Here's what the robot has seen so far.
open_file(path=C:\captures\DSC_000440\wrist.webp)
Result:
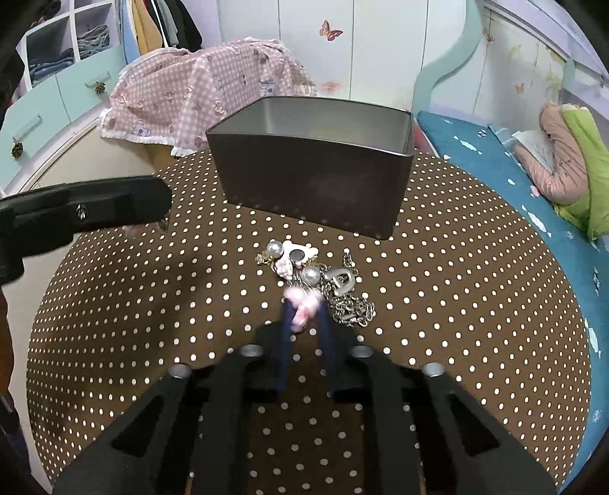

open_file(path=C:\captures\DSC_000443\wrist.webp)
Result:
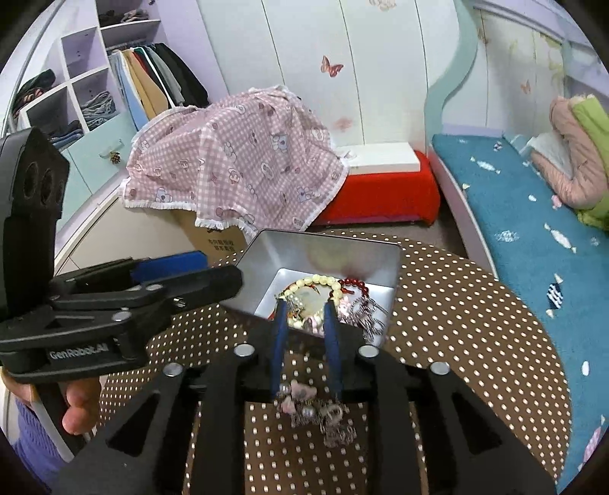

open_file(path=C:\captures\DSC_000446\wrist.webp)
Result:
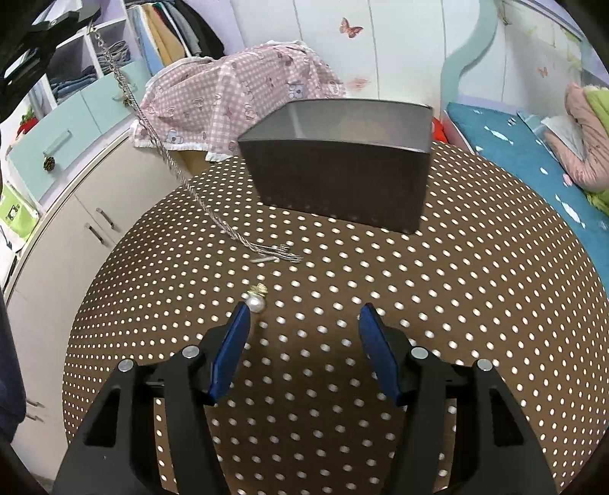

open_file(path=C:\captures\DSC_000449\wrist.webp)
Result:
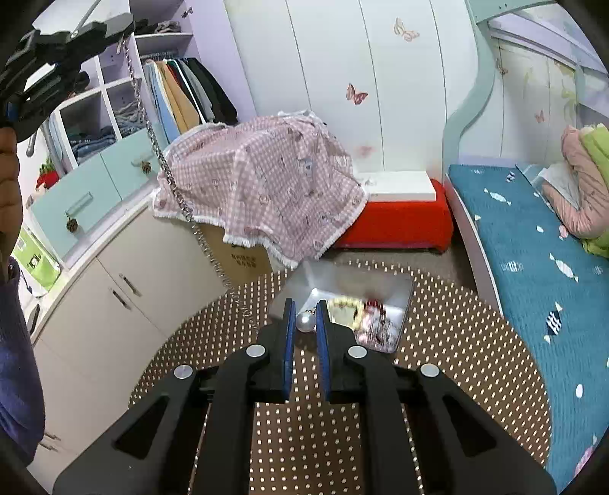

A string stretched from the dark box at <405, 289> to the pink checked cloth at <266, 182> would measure 68.1 cm.
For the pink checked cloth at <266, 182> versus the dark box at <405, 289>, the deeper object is the pink checked cloth.
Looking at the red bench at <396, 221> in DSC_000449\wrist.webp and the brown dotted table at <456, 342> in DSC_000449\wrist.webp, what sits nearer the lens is the brown dotted table.
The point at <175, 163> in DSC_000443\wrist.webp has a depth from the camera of 72.9 cm.
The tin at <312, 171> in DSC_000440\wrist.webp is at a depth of 14.1 cm.
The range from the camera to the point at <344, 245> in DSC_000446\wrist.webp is 16.7 cm.
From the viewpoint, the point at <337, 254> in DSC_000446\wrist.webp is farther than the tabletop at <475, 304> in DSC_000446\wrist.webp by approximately 4.8 cm.
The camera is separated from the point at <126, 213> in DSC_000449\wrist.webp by 76.1 cm.
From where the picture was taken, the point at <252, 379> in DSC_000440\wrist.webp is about 6.7 cm away.
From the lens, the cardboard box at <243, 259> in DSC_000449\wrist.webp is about 110.6 cm away.
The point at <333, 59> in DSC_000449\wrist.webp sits 98.0 cm from the camera.
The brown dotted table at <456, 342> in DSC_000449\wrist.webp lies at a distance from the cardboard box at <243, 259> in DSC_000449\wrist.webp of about 100.3 cm.
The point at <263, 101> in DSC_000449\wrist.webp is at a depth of 123.6 cm.
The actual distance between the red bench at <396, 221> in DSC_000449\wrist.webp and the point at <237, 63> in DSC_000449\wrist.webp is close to 130.9 cm.
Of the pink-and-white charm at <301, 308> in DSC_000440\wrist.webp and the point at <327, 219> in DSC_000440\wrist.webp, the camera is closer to the pink-and-white charm at <301, 308> in DSC_000440\wrist.webp.
